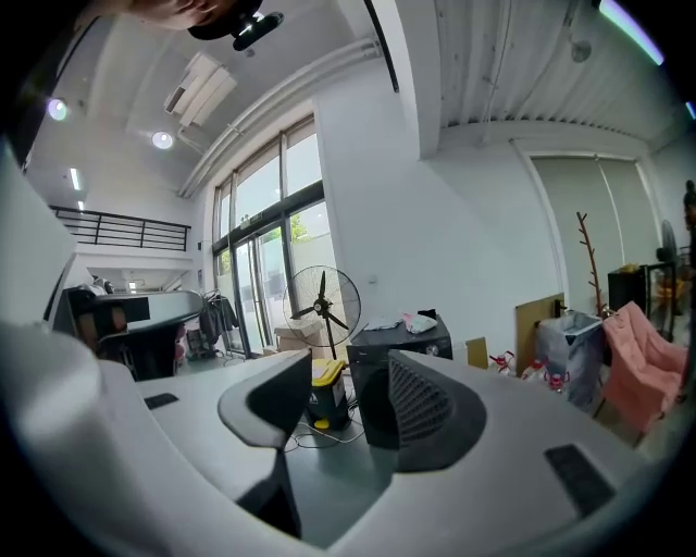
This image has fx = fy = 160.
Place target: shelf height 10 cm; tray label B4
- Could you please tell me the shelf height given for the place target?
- 10 cm
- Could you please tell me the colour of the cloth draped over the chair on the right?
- Pink
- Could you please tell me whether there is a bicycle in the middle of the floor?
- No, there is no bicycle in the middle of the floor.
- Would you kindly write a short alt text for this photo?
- A fisheye view past a gripper's jaws of a white-walled, high-ceilinged room with tall windows.
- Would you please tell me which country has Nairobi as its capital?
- Kenya
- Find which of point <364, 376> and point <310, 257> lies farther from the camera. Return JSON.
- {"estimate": "point <310, 257>"}
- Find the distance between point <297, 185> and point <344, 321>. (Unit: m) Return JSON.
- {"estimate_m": 2.51}
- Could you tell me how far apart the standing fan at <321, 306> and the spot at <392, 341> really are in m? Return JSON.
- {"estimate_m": 0.95}
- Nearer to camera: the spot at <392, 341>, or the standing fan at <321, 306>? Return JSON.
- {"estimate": "spot at <392, 341>"}
